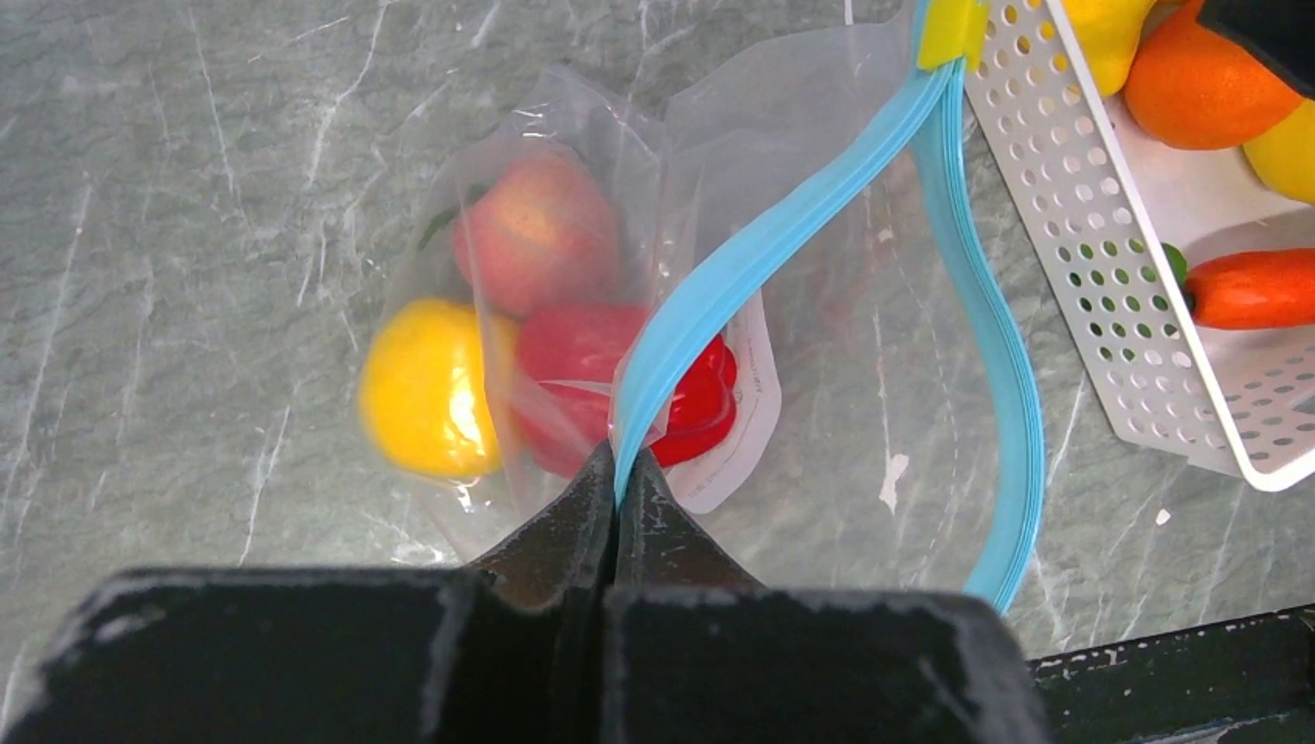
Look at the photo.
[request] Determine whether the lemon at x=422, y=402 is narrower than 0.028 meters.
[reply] No.
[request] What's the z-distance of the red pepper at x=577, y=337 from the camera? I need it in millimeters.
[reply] Approx. 270 millimeters.
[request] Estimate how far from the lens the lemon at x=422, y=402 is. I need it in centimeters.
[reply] Approx. 25.9 centimeters.
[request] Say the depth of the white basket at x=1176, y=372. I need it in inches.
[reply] Approx. 12.3 inches.
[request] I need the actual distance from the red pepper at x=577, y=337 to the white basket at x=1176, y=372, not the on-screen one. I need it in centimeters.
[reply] Approx. 28.2 centimeters.
